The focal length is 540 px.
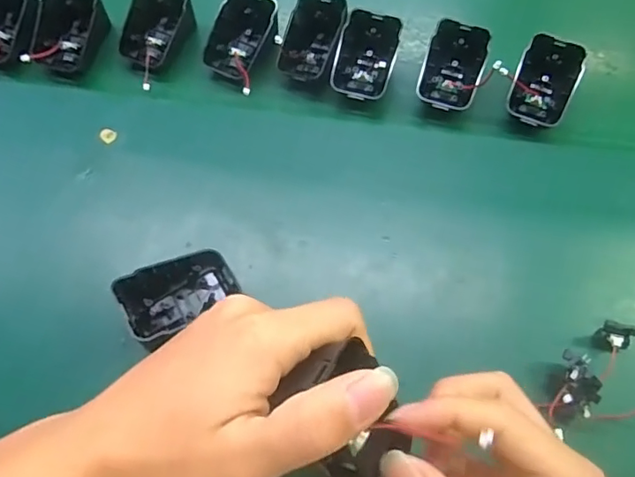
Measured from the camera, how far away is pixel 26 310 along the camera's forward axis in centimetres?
38.2

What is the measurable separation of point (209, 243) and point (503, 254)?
20.4 cm

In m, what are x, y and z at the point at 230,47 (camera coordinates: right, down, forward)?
(-0.070, -0.155, 0.439)

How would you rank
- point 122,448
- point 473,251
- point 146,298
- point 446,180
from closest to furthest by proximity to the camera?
1. point 122,448
2. point 146,298
3. point 473,251
4. point 446,180

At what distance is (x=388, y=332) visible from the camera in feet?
1.152

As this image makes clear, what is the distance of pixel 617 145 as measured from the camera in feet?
1.312

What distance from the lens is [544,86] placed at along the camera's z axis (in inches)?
16.16

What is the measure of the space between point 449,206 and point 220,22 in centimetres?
23.4

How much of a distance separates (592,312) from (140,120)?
0.351 metres

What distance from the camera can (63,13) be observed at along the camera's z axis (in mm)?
450

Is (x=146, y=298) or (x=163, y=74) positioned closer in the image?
(x=146, y=298)

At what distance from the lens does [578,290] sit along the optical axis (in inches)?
13.98

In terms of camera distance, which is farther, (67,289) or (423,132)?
(423,132)

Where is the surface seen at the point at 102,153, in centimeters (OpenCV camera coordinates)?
(-15.8, -6.3, 41.1)

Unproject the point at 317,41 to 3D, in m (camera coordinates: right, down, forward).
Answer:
(0.001, -0.160, 0.436)

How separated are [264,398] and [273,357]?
1.5cm

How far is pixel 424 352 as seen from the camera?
0.347m

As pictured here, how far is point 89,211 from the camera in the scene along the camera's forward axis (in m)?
0.393

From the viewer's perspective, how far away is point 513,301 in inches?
13.77

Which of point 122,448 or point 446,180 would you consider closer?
point 122,448

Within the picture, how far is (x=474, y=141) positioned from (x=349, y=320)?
0.827ft

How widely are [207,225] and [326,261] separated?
3.44 inches

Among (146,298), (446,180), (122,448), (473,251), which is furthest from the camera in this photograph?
(446,180)
